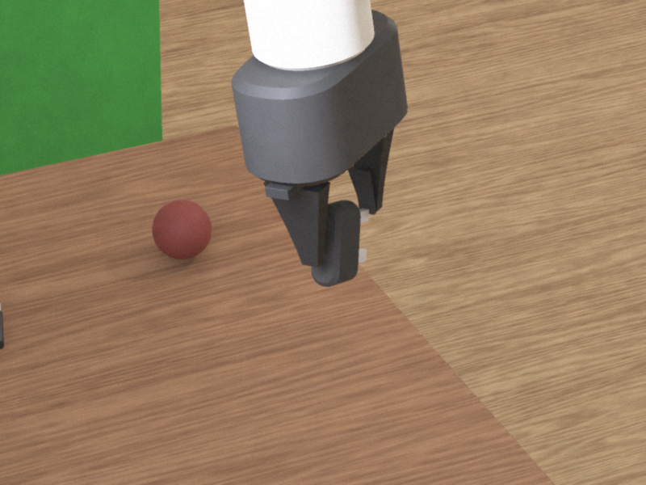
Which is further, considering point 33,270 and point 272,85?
point 33,270

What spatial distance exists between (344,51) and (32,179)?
2.616 feet

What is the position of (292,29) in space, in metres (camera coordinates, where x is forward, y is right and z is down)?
(1.131, -0.015, -0.104)

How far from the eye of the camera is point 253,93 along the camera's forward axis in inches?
44.75

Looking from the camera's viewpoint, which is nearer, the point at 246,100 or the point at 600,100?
the point at 246,100

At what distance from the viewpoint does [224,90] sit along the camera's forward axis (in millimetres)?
4013

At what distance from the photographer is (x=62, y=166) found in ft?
6.284

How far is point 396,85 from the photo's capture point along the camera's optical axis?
46.68 inches

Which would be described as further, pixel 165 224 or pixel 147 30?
pixel 147 30

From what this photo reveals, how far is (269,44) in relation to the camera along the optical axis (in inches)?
44.95

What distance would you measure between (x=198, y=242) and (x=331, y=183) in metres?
1.982

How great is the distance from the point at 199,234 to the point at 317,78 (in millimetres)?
650

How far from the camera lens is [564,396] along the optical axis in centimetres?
326.6

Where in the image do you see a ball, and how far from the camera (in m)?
(182, 229), 1.767 m

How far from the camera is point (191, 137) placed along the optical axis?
1.959 meters

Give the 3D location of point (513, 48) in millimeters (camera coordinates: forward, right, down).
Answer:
(4168, 344, -350)

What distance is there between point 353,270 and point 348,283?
0.554 metres

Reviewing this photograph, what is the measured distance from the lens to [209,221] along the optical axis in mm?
1785
